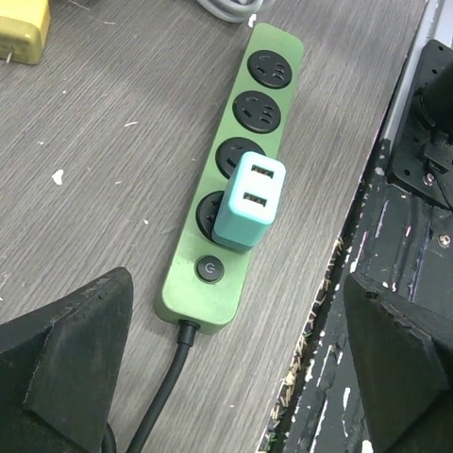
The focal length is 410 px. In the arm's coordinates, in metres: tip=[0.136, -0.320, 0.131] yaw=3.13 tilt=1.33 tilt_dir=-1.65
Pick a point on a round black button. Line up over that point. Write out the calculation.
Round black button: pixel (209, 264)
Spot straight below the gripper: (189, 330)
Gap right in the picture ~ 0.007 m
Gap up in the picture ~ 0.036 m
Picture right, in the arm's axes = (cos(yaw), sin(yaw)) = (cos(3.13), sin(3.13)) = (-1.000, 0.012)
Picture up, in the arm's axes = (-sin(yaw), cos(yaw)) = (-0.012, -1.000)
Move = gap right * picture right + gap up * picture up = 0.007 * (-1.000, 0.012) + 0.036 * (-0.012, -1.000) = (-0.007, -0.036) m
Goal = tip + move = (0.136, -0.320) + (-0.007, -0.036) = (0.129, -0.356) m
Distance to move = sqrt((-0.007)**2 + (-0.036)**2) = 0.037 m
Lined up to begin with (within 0.02 m)? 0.037 >= 0.02, so no
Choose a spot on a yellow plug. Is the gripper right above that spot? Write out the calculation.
Yellow plug: pixel (8, 23)
Spot straight below the gripper: (189, 330)
Gap right in the picture ~ -0.133 m
Gap up in the picture ~ 0.184 m
Picture right, in the arm's axes = (cos(yaw), sin(yaw)) = (cos(3.13), sin(3.13)) = (-1.000, 0.012)
Picture up, in the arm's axes = (-sin(yaw), cos(yaw)) = (-0.012, -1.000)
Move = gap right * picture right + gap up * picture up = -0.133 * (-1.000, 0.012) + 0.184 * (-0.012, -1.000) = (0.131, -0.186) m
Goal = tip + move = (0.136, -0.320) + (0.131, -0.186) = (0.267, -0.506) m
Distance to move = sqrt(0.131**2 + (-0.186)**2) = 0.228 m
Lined up (within 0.02 m)? 0.228 >= 0.02, so no
